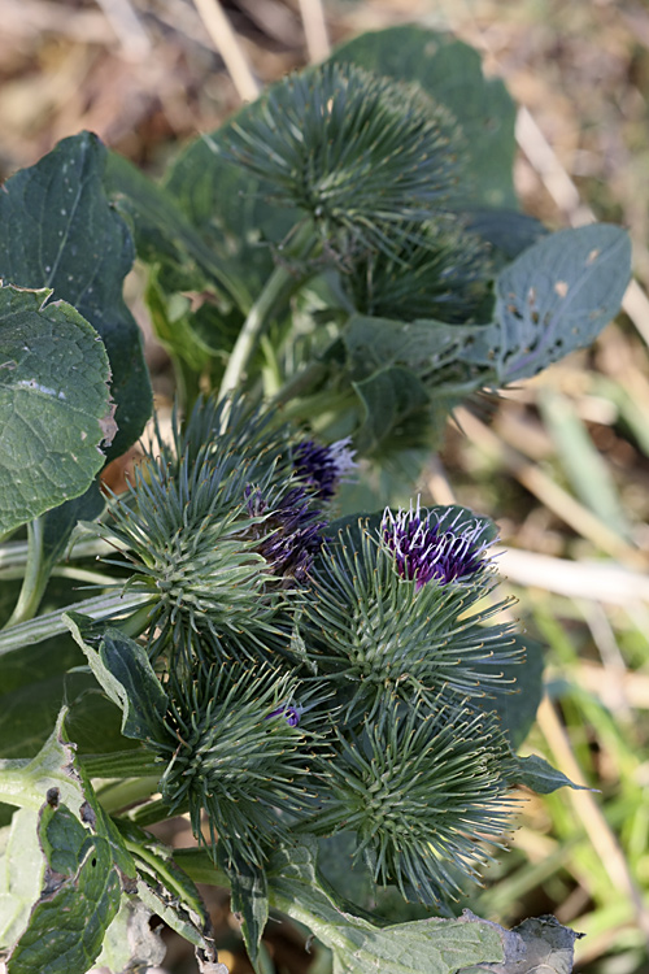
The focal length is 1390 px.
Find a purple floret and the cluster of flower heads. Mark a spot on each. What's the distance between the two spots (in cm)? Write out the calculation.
Purple floret: pixel (434, 546), depth ~ 25.7 cm
Cluster of flower heads: pixel (318, 653), depth ~ 25.8 cm
Gap across the image ~ 2.9 cm
Depth gap = 25.8 - 25.7 = 0.1 cm
Total distance = sqrt(gap across the image**2 + depth gap**2) = sqrt(2.9**2 + 0.1**2) = 2.9 cm
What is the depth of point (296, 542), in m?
0.261
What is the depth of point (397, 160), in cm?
31.3
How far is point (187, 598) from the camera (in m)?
0.252
